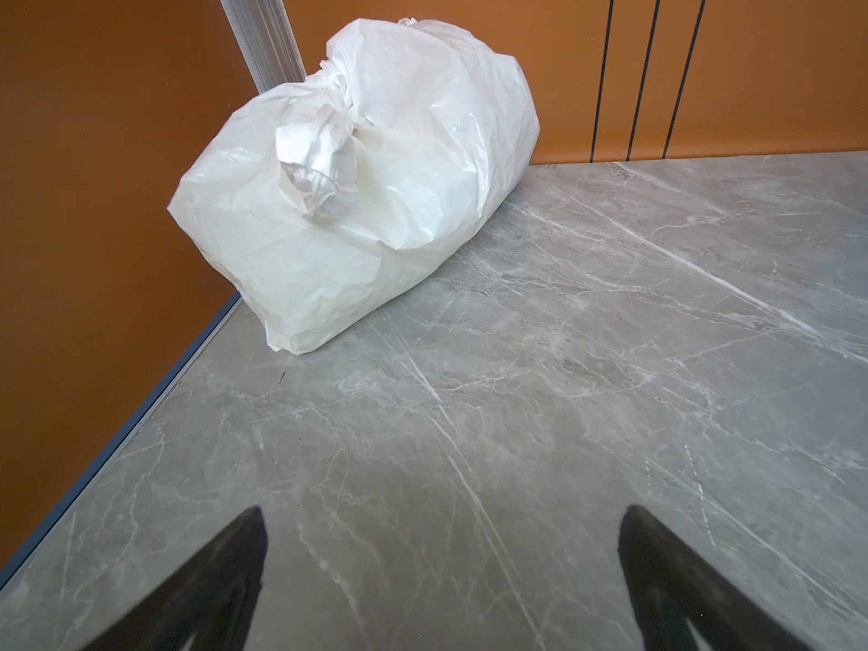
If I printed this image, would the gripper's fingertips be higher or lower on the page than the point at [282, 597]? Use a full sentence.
The gripper's fingertips are higher in the image.
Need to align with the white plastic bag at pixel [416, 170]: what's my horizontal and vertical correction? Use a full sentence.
1.7 centimetres to the left and 6.5 centimetres up should do it.
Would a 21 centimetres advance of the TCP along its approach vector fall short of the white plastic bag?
no
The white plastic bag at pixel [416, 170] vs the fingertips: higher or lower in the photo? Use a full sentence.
The white plastic bag at pixel [416, 170] is higher in the photo.
